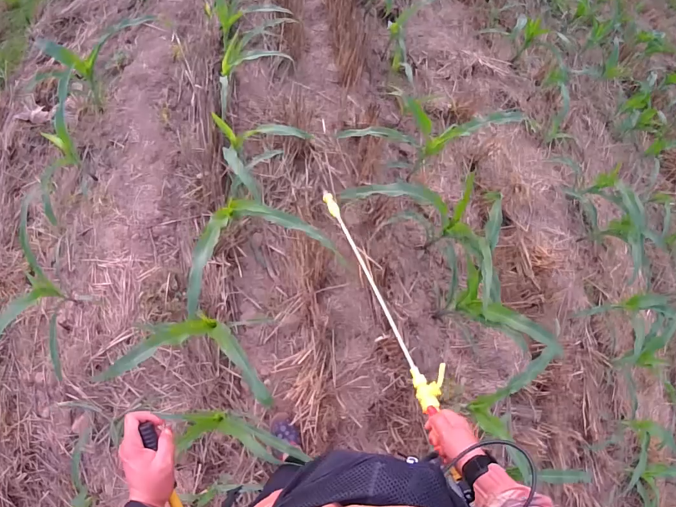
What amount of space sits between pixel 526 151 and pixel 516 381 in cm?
109.7

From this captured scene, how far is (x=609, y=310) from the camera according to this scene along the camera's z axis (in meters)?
1.351

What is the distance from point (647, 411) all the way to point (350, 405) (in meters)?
1.460

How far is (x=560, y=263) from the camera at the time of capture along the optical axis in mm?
1257

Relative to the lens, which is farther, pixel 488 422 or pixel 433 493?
pixel 488 422

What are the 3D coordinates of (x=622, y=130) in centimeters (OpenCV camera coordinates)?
(161.5, -77.2, 176.7)

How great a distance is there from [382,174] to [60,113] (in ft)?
3.698

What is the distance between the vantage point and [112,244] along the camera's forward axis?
3.715 ft

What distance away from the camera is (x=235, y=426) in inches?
36.88

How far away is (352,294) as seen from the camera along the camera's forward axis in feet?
4.328

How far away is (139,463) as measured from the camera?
1.165 ft

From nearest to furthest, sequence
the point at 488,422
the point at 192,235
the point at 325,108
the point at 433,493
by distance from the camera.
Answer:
the point at 433,493, the point at 488,422, the point at 192,235, the point at 325,108

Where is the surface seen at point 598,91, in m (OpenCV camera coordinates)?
(1.690, -1.129, 2.033)

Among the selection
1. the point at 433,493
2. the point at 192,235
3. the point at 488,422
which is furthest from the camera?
the point at 192,235

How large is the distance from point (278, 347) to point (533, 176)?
1237 mm

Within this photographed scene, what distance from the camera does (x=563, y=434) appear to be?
3.872 feet

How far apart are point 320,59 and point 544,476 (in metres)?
1.793

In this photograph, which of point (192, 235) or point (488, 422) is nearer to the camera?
point (488, 422)

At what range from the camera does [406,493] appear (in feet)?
1.079

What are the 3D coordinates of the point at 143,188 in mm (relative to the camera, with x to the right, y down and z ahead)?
(-656, -241, 1228)

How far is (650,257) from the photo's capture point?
156.6 centimetres

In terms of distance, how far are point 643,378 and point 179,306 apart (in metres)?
1.919
